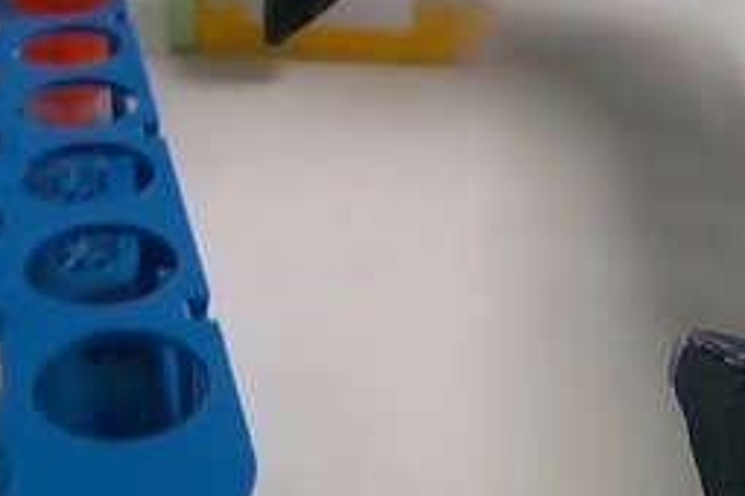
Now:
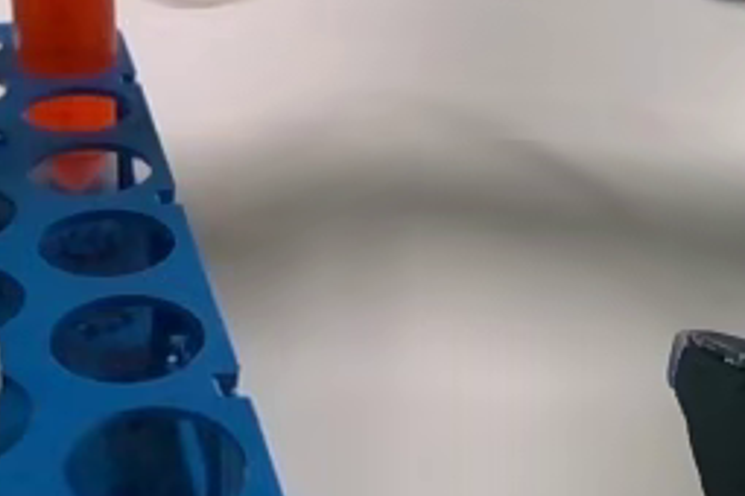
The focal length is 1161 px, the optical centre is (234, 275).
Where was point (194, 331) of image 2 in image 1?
[168, 258]
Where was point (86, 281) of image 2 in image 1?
[65, 210]
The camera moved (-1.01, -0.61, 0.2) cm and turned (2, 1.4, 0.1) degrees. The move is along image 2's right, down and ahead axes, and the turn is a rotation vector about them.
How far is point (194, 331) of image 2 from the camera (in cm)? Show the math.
In image 1: (168, 258)
Lens distortion: small
Corrected for the turn = (168, 258) rotated by (-2, -1.4, -0.1) degrees = (139, 299)
Shift in x = 139 - 194 = -55 px
Pixels from centre = 139 - 234 = -95 px
Depth = (focal length * move right - pixels from centre * move ahead) / shift = (1161 * (-1.01) - (-95) * 0.2) / (-55) = (-1172.61 - (-19)) / (-55) = -1153.61 / (-55) = 21.0 cm
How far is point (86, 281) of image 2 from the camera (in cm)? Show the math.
In image 1: (65, 210)
Lens distortion: small
Corrected for the turn = (65, 210) rotated by (-2, -1.4, -0.1) degrees = (36, 251)
Shift in x = 36 - 86 = -50 px
Pixels from centre = 36 - 234 = -198 px
Depth = (focal length * move right - pixels from centre * move ahead) / shift = (1161 * (-1.01) - (-198) * 0.2) / (-50) = (-1172.61 - (-39.6)) / (-50) = -1133.01 / (-50) = 22.7 cm
